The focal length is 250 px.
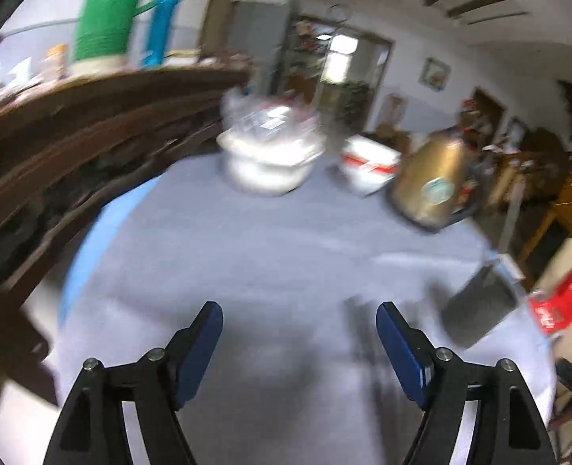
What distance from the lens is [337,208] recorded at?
17.96 inches

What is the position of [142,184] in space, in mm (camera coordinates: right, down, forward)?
(-255, -87, 378)

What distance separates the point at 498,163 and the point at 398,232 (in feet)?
10.04

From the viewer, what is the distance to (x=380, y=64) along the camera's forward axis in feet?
11.27

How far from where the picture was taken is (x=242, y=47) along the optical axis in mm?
2145

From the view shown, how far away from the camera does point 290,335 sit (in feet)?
0.75

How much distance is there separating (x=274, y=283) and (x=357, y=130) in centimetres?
471.9

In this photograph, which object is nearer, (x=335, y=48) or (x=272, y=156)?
(x=272, y=156)

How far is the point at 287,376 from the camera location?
19.1 cm

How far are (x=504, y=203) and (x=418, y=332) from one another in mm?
3661

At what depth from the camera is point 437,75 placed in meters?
3.20

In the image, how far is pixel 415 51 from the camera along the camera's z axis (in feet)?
10.00

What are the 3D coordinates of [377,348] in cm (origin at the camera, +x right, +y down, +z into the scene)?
(9.8, 12.5, 23.1)

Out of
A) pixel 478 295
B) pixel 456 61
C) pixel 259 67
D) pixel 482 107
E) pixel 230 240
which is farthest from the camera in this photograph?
pixel 482 107

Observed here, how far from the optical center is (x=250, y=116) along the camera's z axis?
1.168 ft

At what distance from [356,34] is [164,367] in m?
4.98

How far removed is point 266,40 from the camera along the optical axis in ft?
6.82

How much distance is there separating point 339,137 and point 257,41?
7.044 feet

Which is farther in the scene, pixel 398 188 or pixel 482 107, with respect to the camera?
pixel 482 107

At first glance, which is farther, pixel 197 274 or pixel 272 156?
pixel 272 156

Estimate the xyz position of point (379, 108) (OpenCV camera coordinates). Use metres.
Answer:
(1.693, -2.297, 3.863)

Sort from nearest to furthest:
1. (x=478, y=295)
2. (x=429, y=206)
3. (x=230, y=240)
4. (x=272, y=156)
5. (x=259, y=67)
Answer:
(x=478, y=295)
(x=230, y=240)
(x=272, y=156)
(x=429, y=206)
(x=259, y=67)

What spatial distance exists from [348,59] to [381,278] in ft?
15.80
